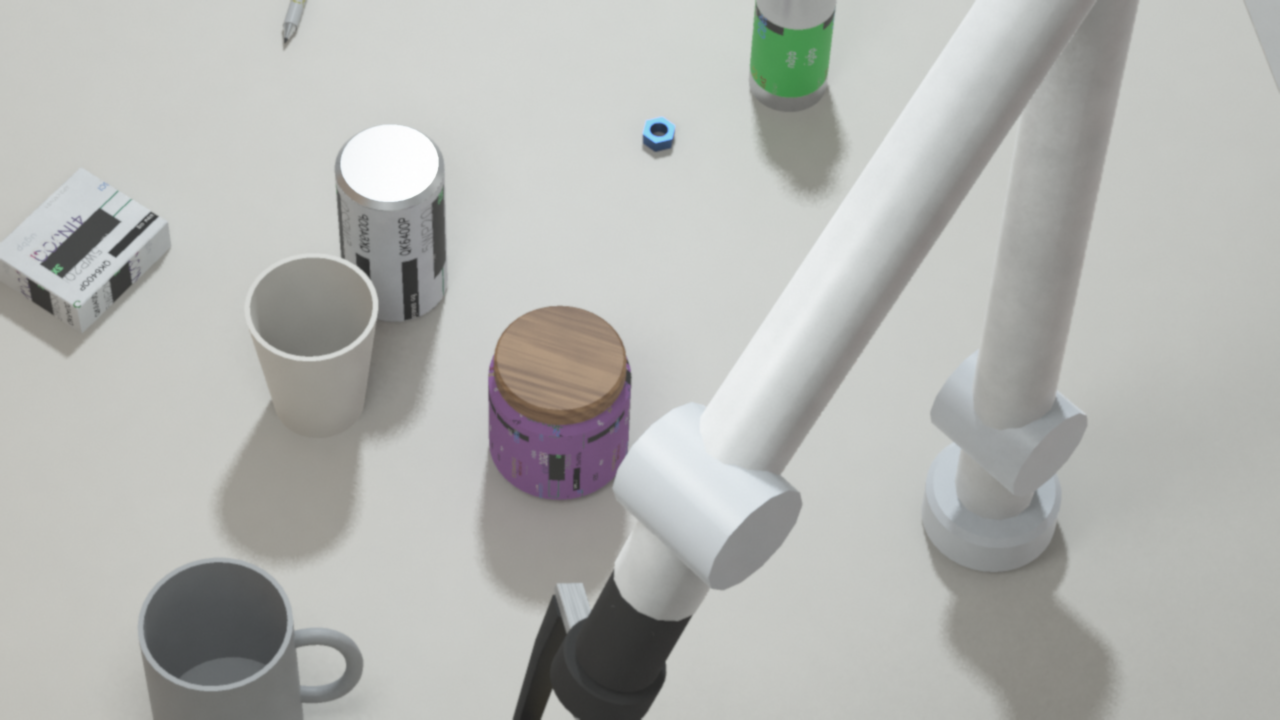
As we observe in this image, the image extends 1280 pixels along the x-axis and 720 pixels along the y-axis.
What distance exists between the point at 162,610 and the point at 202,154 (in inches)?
15.84

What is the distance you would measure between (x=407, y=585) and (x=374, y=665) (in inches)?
2.26

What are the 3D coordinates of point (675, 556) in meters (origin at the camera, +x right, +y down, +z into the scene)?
(0.017, 0.094, 1.621)

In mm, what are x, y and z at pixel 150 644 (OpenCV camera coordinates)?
(-273, 159, 1895)

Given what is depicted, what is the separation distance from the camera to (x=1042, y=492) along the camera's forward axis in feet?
6.62

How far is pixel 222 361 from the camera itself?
2099 millimetres

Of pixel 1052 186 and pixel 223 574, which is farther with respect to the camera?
pixel 223 574

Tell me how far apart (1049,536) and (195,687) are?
52.4 centimetres

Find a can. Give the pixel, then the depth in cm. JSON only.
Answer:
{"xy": [394, 217], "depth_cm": 202.8}

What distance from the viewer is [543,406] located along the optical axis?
1.97m

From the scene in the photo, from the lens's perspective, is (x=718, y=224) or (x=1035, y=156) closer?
(x=1035, y=156)

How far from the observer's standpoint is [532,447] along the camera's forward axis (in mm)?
2000

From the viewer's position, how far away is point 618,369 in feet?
6.53

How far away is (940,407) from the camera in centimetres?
195.4

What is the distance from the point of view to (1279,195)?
2198 millimetres

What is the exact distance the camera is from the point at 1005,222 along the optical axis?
1797 millimetres

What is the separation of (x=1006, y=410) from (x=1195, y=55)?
45.1 cm

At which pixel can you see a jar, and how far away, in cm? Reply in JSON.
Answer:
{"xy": [559, 402], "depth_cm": 197.5}

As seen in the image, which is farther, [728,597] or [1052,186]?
[728,597]
